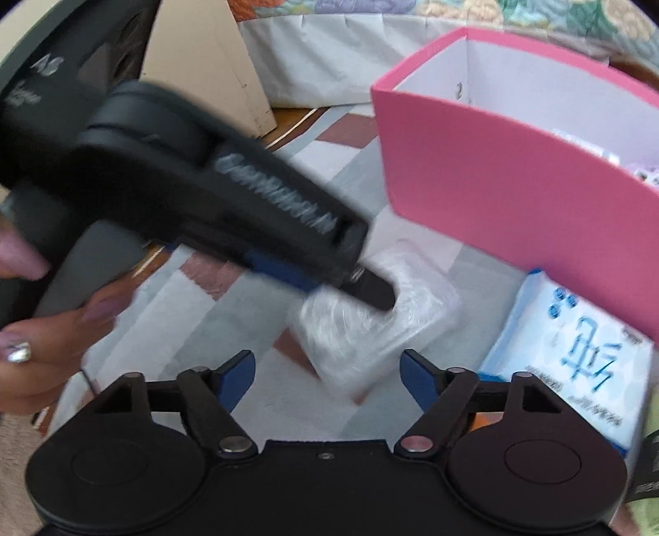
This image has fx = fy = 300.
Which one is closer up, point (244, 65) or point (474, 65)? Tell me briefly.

That would be point (474, 65).

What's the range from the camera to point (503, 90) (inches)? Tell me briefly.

9.4 inches.

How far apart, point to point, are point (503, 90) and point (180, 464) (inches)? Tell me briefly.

I get 14.9 inches.

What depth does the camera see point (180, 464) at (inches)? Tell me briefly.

Estimated at 1.9 inches.

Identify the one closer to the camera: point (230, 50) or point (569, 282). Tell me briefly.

Point (569, 282), it seems.

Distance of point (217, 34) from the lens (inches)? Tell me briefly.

That's 9.1 inches.

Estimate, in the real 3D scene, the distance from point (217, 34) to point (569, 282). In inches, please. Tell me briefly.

It comes to 15.4 inches.

